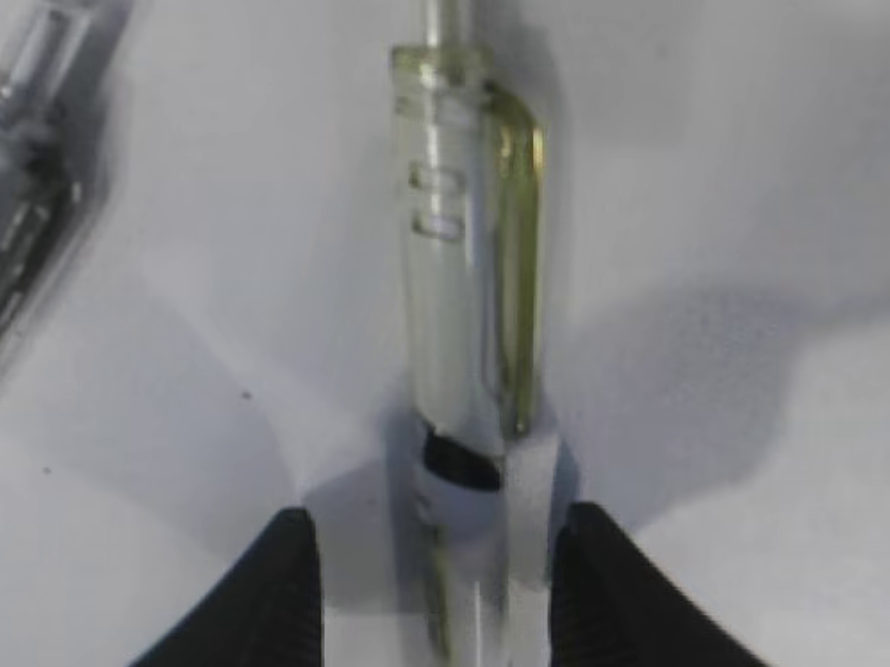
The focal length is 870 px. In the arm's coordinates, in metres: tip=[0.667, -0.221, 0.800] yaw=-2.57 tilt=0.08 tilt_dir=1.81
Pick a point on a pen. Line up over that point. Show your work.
Pen: pixel (469, 154)
Going straight down, the gripper lands at: (431, 531)
Error right in the picture ≈ 0.004 m
Error up in the picture ≈ 0.054 m
Picture right, in the arm's axes = (cos(yaw), sin(yaw)) = (cos(-2.57), sin(-2.57)) = (-0.841, -0.541)
Picture up, in the arm's axes = (-sin(yaw), cos(yaw)) = (0.541, -0.841)
Move = error right × picture right + error up × picture up = 0.004 × (-0.841, -0.541) + 0.054 × (0.541, -0.841) = (0.026, -0.048) m
Goal = tip + move = (0.667, -0.221) + (0.026, -0.048) = (0.693, -0.269) m
Length of the move = √(0.026² + (-0.048)²) = 0.055 m
Lined up to begin with (within 0.02 m)? 0.055 ≥ 0.02, so no
